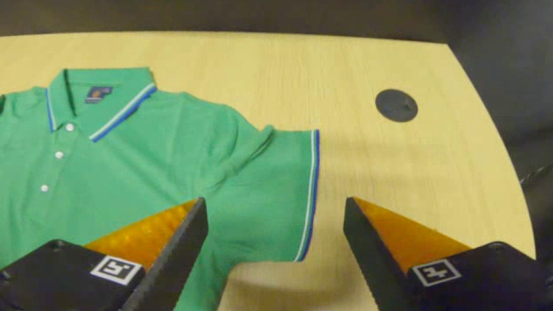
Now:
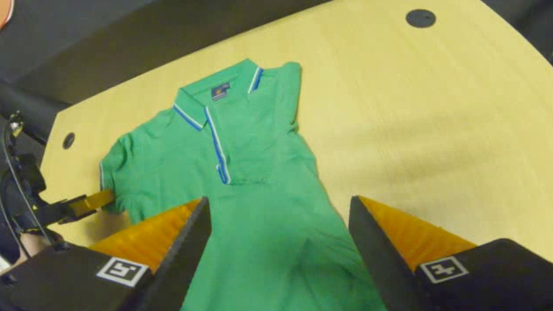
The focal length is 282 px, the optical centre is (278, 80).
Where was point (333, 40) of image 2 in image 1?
[256, 85]
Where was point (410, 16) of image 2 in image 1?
[383, 96]
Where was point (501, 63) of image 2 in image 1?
[467, 205]
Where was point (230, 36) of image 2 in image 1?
[151, 30]
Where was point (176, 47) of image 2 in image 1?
[90, 20]
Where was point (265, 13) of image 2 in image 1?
[199, 17]
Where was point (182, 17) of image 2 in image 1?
out of view
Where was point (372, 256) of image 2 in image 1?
on the gripper
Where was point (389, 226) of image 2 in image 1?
on the gripper
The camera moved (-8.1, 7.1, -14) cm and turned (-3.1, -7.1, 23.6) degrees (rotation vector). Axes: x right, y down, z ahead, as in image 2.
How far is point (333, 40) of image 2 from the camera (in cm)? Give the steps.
Match in image 1: (256, 85)
Lens distortion: too large to triangulate
Estimated depth ≈ 48.7 cm
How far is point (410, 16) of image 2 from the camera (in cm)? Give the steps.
Match in image 1: (383, 96)
Lens distortion: too large to triangulate
Estimated depth ≈ 46.4 cm
